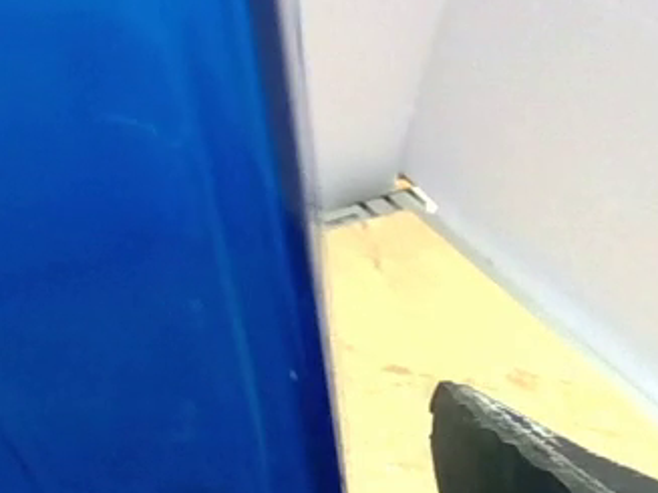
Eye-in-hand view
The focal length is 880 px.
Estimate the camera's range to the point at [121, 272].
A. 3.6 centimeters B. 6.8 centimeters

B

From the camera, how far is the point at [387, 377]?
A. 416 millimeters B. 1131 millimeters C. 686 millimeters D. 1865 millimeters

C

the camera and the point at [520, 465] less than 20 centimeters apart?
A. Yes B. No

A

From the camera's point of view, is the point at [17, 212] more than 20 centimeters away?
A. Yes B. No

B

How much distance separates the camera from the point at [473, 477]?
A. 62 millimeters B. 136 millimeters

B

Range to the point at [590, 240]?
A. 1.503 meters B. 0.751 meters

B

